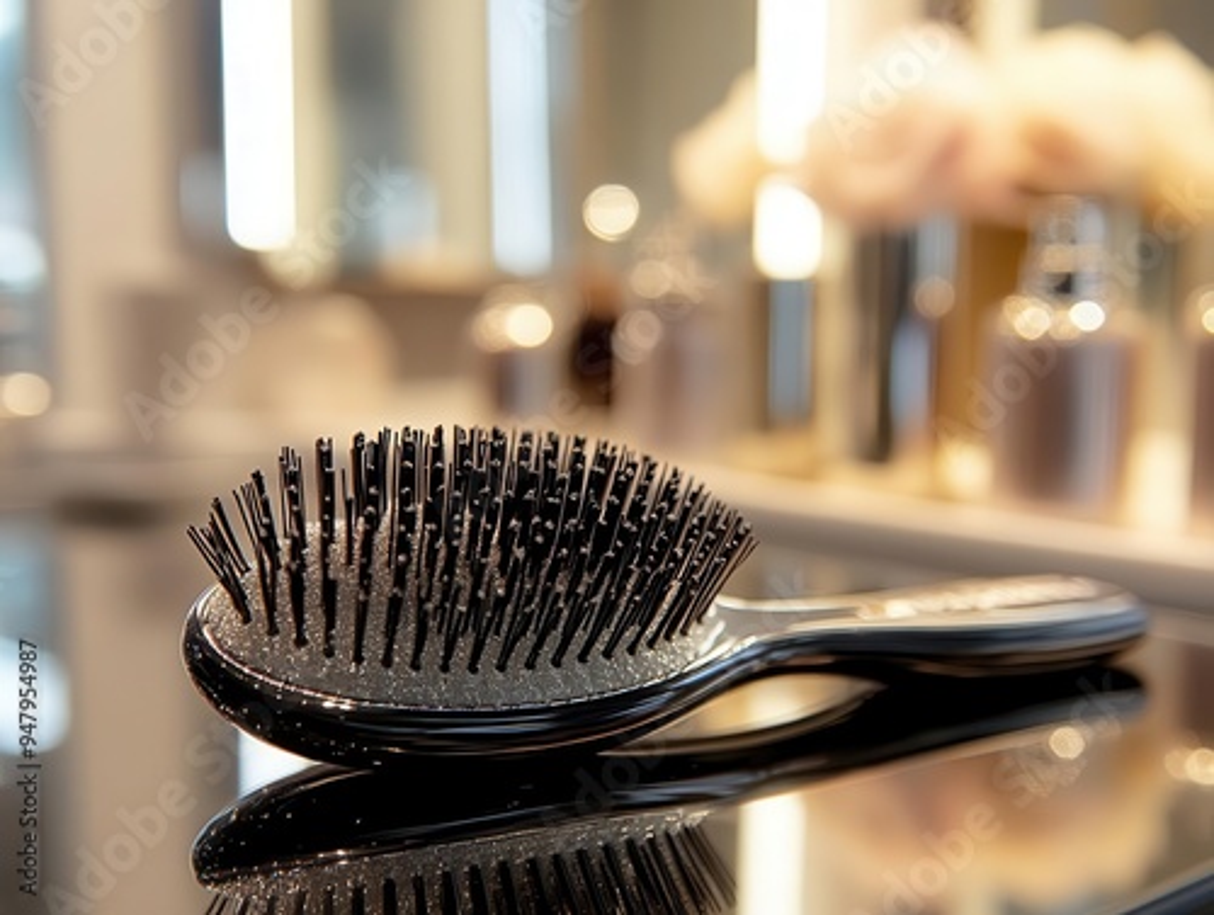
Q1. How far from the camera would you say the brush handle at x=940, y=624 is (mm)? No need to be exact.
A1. around 546 mm

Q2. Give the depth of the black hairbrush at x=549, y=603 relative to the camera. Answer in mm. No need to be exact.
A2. around 467 mm

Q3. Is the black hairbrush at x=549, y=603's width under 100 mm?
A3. yes

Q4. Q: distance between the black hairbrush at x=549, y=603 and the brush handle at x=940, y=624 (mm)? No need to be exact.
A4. around 126 mm

